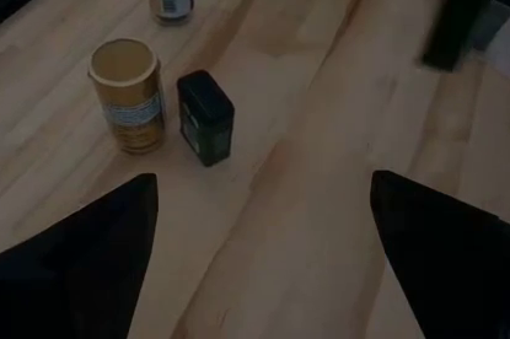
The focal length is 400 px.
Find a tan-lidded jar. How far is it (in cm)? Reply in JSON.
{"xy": [124, 62], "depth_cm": 33.9}
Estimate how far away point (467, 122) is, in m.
0.46
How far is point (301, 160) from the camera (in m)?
0.42
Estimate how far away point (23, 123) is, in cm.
42.9
